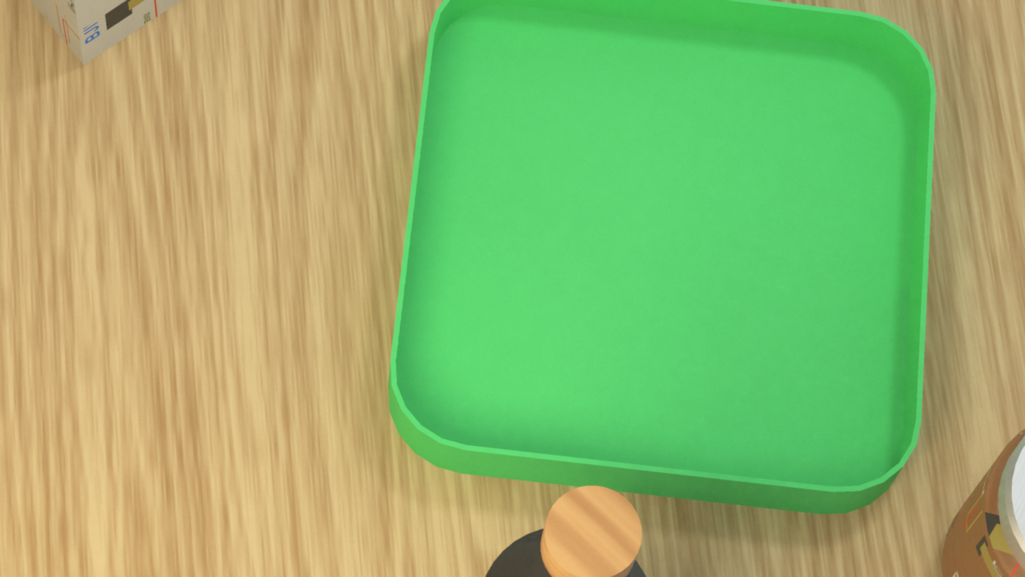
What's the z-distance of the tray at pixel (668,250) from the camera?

1166 mm.

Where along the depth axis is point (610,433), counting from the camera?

1135 mm.

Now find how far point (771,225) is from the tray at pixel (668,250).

44 mm.

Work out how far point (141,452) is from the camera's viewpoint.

1122 mm.

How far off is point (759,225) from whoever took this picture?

1173 mm.

